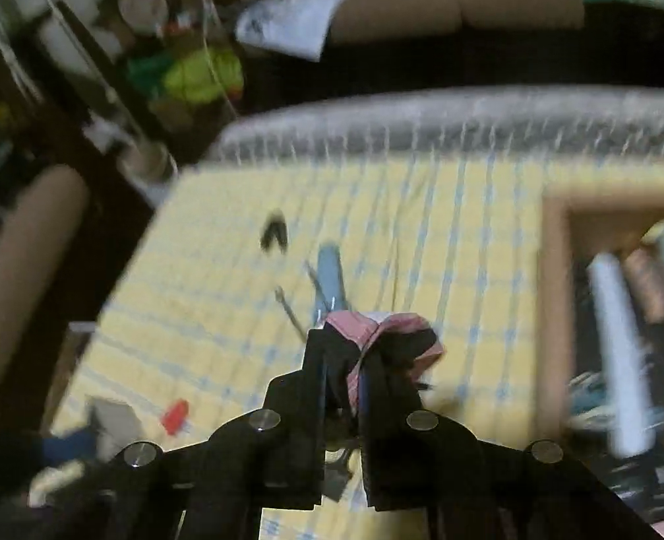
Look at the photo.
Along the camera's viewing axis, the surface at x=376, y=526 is 9.6 in out.
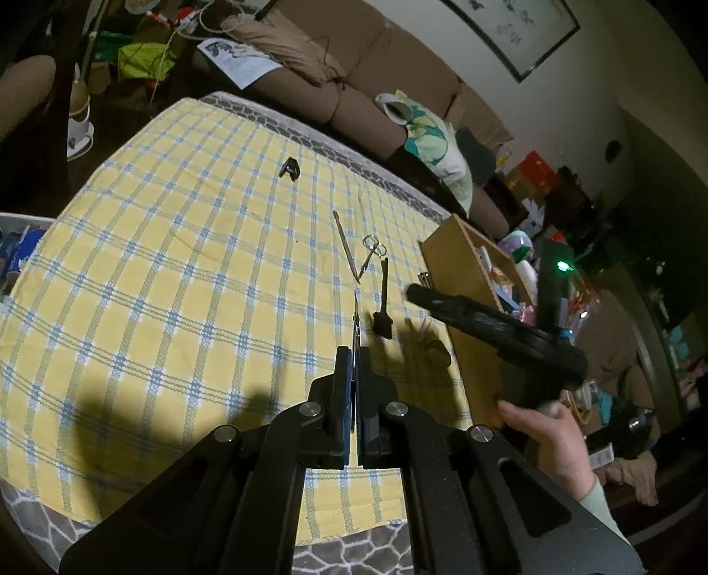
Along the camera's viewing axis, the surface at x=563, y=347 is 5.9 in out.
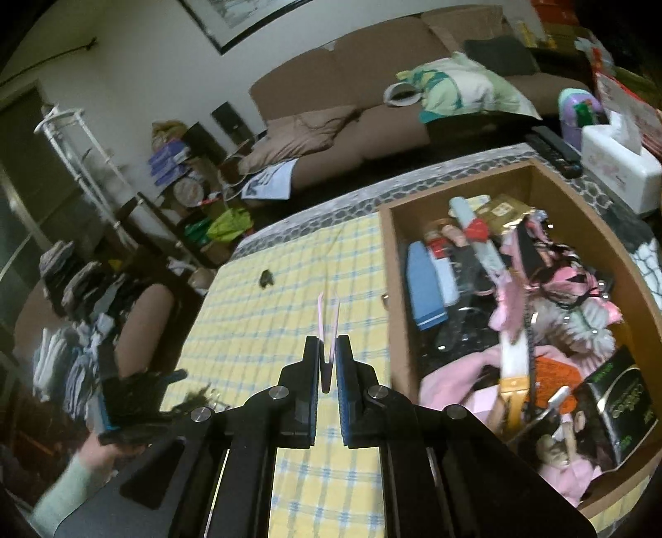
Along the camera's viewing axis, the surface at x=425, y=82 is 30.5 in out.
